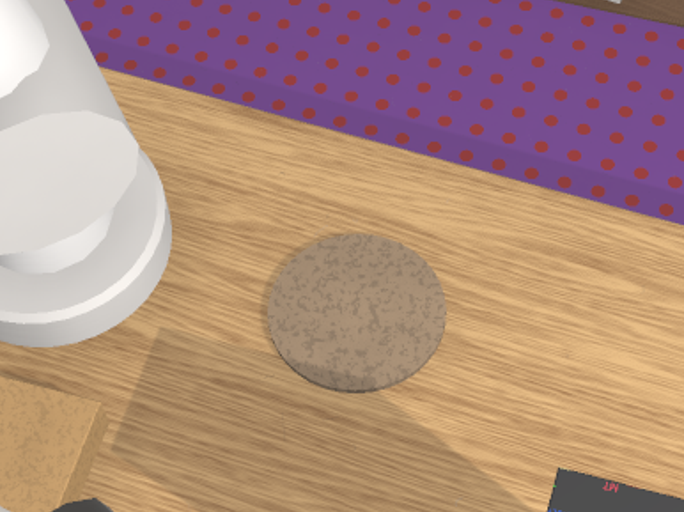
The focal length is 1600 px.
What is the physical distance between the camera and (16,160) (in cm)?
73.9

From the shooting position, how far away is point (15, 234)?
78.4cm

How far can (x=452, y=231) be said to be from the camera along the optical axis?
2.951 feet

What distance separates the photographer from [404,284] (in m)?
0.878

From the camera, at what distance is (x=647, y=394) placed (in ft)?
2.764

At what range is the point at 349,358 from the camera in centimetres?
85.6

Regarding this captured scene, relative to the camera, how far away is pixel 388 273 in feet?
2.894

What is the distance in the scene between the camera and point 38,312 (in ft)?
2.767
